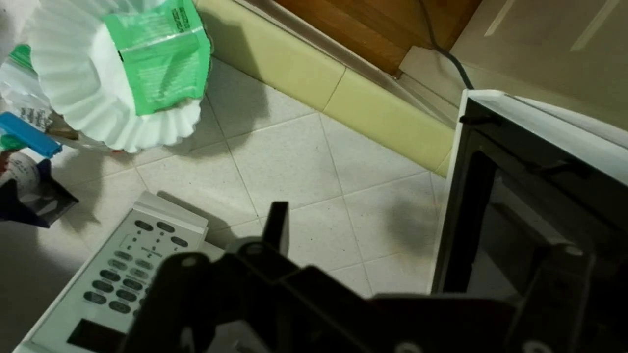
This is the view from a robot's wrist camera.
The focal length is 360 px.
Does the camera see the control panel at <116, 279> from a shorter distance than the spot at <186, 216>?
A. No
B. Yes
B
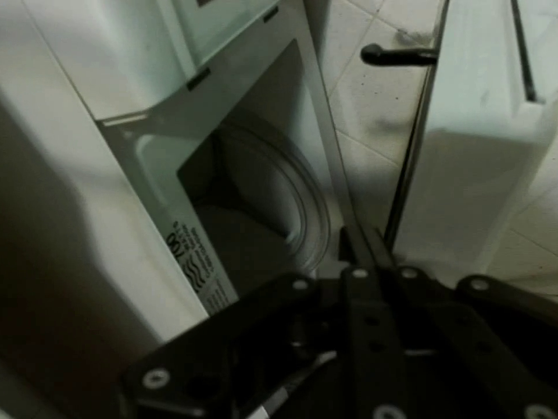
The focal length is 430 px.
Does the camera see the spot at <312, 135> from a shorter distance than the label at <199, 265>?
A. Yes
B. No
B
